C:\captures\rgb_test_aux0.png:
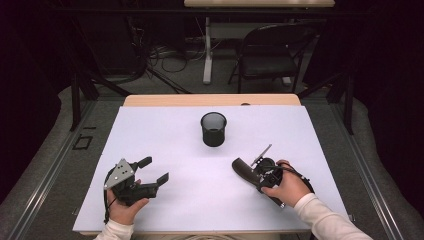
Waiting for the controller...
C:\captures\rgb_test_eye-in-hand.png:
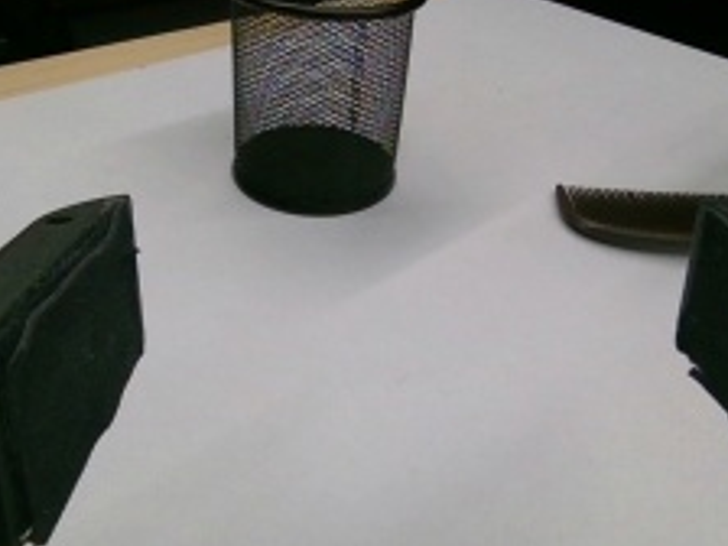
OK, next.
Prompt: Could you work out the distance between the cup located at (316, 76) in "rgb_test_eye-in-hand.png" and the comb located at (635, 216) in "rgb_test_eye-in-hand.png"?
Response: It comes to 16.5cm.

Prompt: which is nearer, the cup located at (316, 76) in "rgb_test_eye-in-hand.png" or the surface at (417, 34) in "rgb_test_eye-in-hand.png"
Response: The cup located at (316, 76) in "rgb_test_eye-in-hand.png", I think.

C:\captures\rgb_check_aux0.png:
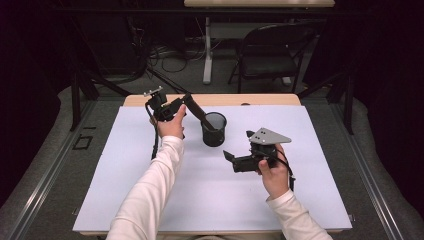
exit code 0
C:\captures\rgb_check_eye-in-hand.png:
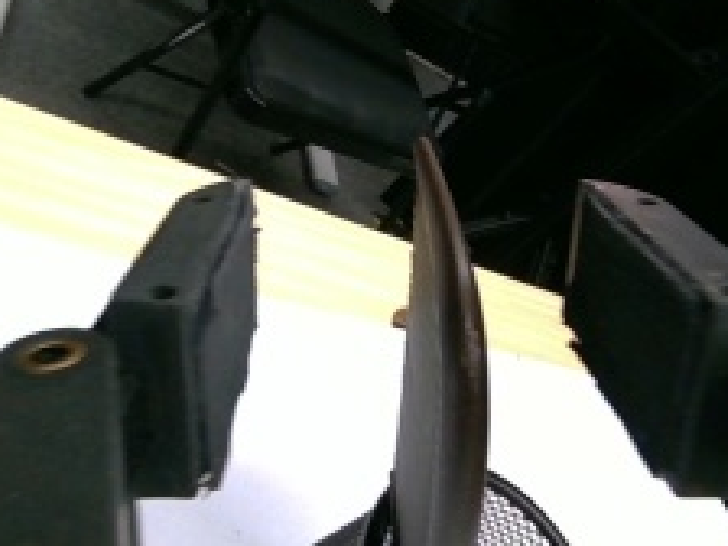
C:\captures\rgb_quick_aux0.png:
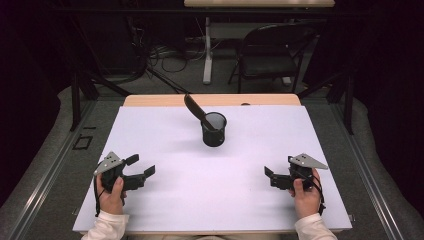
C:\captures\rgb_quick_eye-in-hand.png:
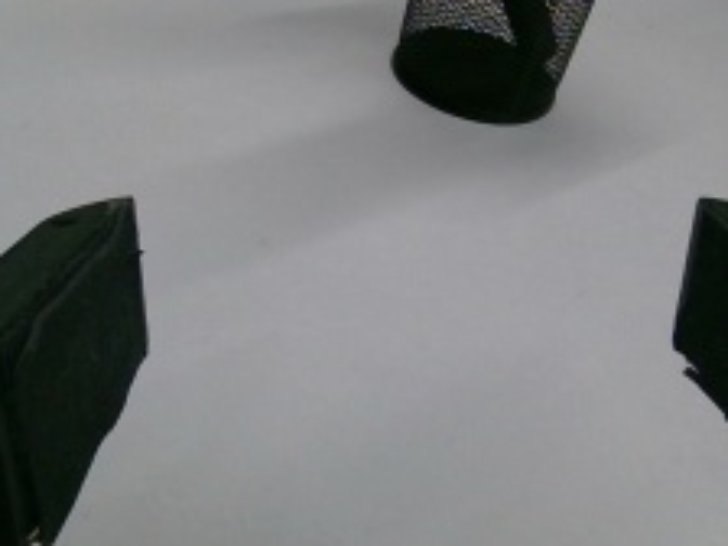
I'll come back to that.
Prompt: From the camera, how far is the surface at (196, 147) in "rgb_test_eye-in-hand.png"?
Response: That's 37.7cm.

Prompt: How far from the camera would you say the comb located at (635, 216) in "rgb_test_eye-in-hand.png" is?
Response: Around 33.5cm.

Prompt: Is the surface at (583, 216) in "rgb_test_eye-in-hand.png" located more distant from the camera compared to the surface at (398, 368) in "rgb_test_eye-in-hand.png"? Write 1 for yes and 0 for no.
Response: 1

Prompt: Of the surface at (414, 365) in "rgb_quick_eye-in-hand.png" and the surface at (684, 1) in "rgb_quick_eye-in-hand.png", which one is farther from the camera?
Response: The surface at (684, 1) in "rgb_quick_eye-in-hand.png" lies farther out.

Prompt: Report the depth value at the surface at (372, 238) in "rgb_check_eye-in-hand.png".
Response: Around 47.3cm.

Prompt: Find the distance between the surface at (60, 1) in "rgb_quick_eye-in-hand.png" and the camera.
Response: That's 33.2cm.

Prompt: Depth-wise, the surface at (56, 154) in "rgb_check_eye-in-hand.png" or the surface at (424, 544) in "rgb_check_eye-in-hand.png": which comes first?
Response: Closer: the surface at (424, 544) in "rgb_check_eye-in-hand.png"

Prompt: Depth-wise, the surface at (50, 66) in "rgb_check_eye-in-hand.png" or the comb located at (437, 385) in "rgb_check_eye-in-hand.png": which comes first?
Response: The nearer one is the comb located at (437, 385) in "rgb_check_eye-in-hand.png".

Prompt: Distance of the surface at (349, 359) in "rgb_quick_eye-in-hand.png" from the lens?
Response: Approximately 21.1cm.

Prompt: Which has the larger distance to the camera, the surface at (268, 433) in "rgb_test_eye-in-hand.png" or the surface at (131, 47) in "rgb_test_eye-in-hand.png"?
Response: The surface at (131, 47) in "rgb_test_eye-in-hand.png" is the farther one.

